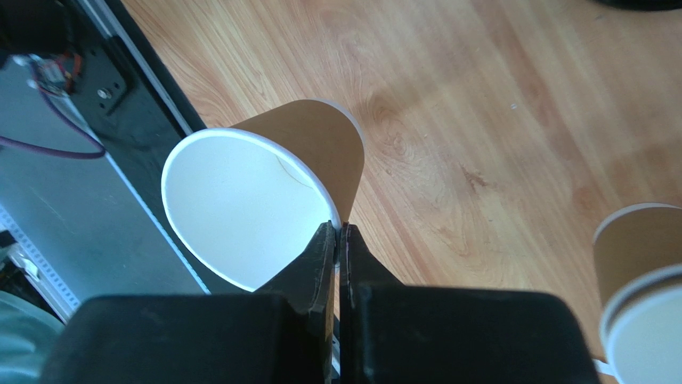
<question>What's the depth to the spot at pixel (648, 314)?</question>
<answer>15.7 cm.</answer>
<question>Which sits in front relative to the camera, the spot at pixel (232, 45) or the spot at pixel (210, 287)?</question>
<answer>The spot at pixel (232, 45).</answer>
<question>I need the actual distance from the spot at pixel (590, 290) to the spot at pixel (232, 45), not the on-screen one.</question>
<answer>36.0 cm.</answer>
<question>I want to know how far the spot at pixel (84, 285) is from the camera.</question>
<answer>58.9 cm.</answer>
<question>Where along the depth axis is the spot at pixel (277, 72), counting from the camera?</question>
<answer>29.8 cm.</answer>
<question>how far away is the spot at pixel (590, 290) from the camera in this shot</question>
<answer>26.4 cm.</answer>
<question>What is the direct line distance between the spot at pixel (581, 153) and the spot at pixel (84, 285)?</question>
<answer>72.5 cm.</answer>
